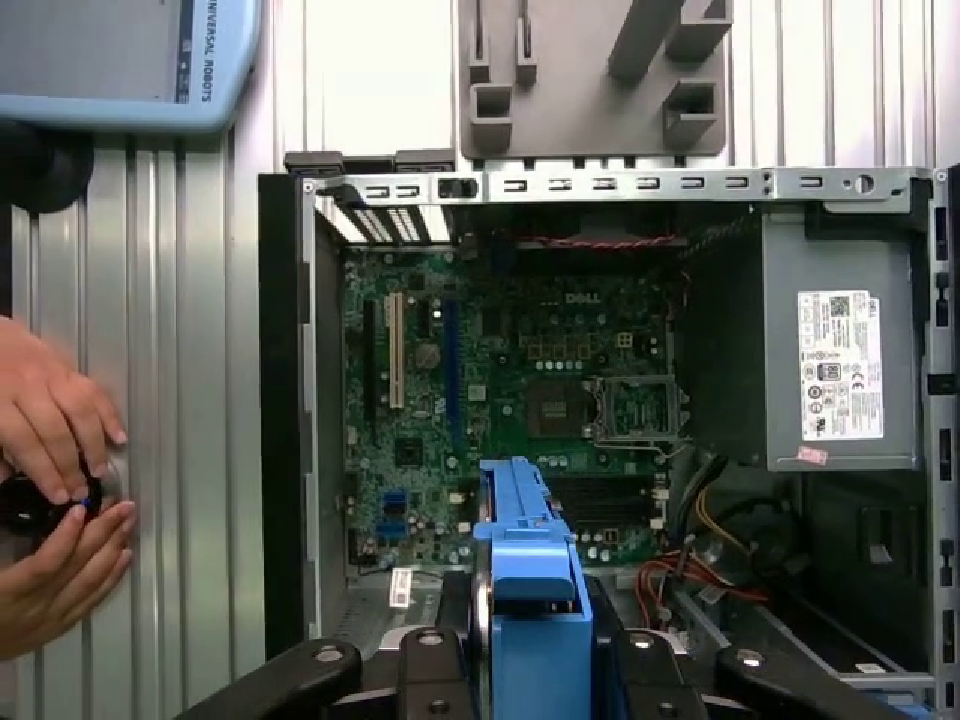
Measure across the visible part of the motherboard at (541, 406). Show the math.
True size ≈ 24.7 cm
Opposite edges: (345, 409), (678, 405)
Size in pixels = √((678 − 345)² + (409 − 405)²) = 333 px
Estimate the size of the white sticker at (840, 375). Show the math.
True size ≈ 7.8 cm
Opposite edges: (838, 291), (843, 440)
Size in pixels = √((843 − 838)² + (440 − 291)²) = 149 px
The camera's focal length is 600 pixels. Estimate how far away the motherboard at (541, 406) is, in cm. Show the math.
Distance = focal length × true size / size in pixels = 600 × 24.7 / 333 = 44.5 cm
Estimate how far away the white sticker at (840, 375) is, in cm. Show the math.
Distance = focal length × true size / size in pixels = 600 × 7.8 / 149 = 31.4 cm
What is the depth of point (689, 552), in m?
0.416
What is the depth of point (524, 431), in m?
0.447
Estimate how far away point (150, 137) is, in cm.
46.6
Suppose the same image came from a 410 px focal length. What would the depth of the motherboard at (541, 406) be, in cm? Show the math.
Distance = focal length × true size / size in pixels = 410 × 24.7 / 333 = 30.4 cm
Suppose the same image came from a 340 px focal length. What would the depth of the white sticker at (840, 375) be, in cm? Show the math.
Distance = focal length × true size / size in pixels = 340 × 7.8 / 149 = 17.8 cm
